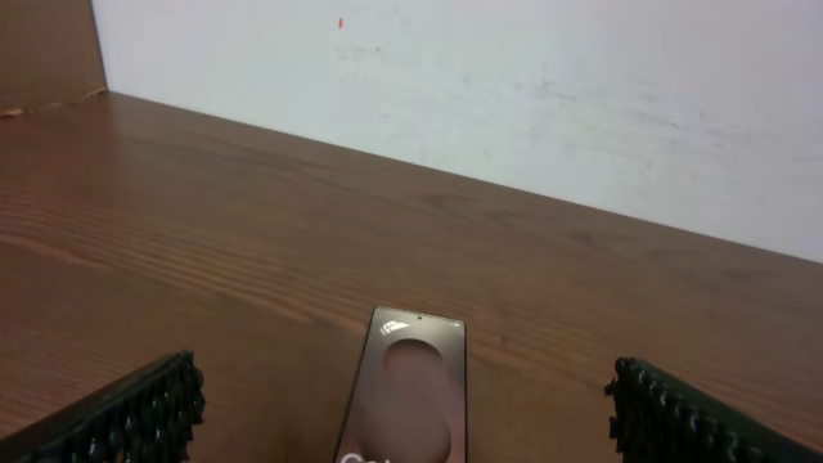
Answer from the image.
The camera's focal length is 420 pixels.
Operator: What is the depth value of the phone @ (404, 423)?
A) 0.06 metres B) 0.03 metres C) 0.12 metres D) 0.26 metres
Robot: D
Operator: in the cam frame, jaws up or down toward the phone @ (404, 423)
A) up B) down
Robot: B
